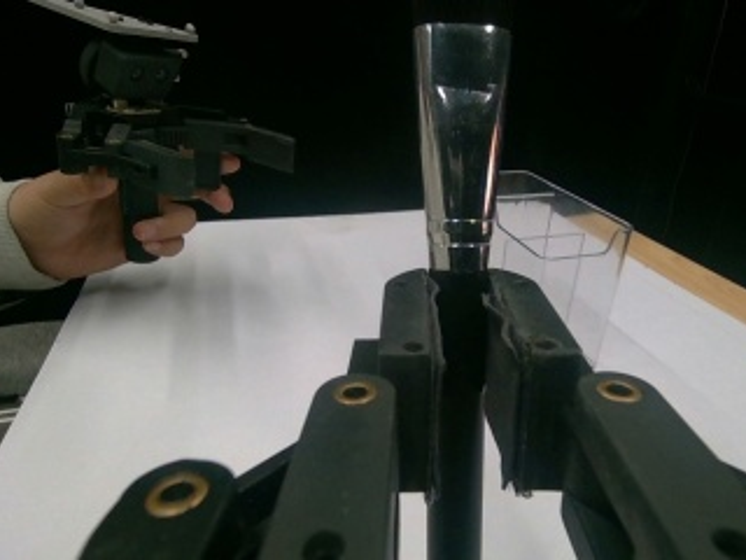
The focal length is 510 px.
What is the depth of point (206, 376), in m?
0.31
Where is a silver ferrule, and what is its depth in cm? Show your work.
Location: (460, 50)
Edge pixels: (420, 148), (500, 148)
Apparent size = 500 - 420 = 80 px
True size: about 1.3 cm
Distance = focal length * true size / apparent size = 510 * 1.3 / 80 = 8.3 cm
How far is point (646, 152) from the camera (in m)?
1.39
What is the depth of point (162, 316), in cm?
36.2
